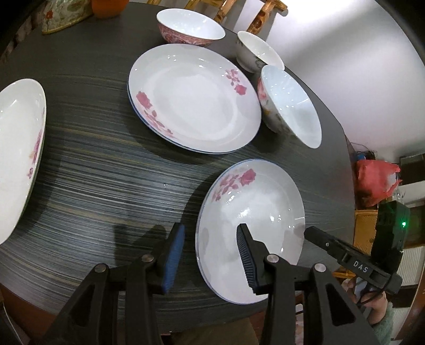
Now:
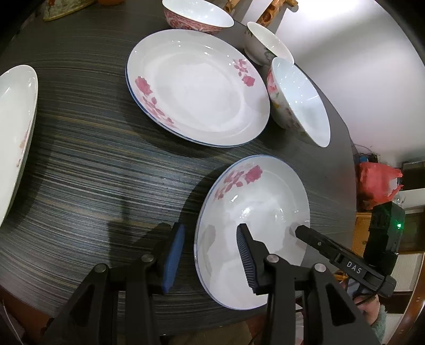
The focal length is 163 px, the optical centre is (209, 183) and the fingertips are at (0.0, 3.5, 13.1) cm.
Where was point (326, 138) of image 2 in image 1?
[318, 139]
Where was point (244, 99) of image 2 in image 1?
[237, 107]
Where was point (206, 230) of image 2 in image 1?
[206, 229]
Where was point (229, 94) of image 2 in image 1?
[222, 103]
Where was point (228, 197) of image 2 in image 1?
[225, 199]
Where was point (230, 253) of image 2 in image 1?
[231, 252]
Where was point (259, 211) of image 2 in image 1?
[256, 211]
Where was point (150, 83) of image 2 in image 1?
[150, 97]
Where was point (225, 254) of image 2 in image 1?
[226, 253]
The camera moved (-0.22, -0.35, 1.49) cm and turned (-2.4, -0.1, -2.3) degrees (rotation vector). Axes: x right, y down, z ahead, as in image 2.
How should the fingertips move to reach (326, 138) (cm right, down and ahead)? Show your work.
In image 1: (318, 139)
Lens distortion: too large to triangulate
Depth ≈ 20.6 cm
Right of the camera ≈ 18.9 cm
Down from the camera ≈ -7.2 cm
Offset = (right, down, depth) - fingertips = (18.9, -7.2, 20.6) - (0.0, 3.5, 13.1) = (18.9, -10.7, 7.5) cm
Would closing now pinch that exact spot? no
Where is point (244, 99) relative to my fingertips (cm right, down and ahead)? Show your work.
In image 1: (237, 107)
Lens distortion: too large to triangulate
Depth ≈ 18.8 cm
Right of the camera ≈ 4.5 cm
Down from the camera ≈ -10.8 cm
Offset = (right, down, depth) - fingertips = (4.5, -10.8, 18.8) - (0.0, 3.5, 13.1) = (4.5, -14.3, 5.7) cm
Would closing now pinch that exact spot? no
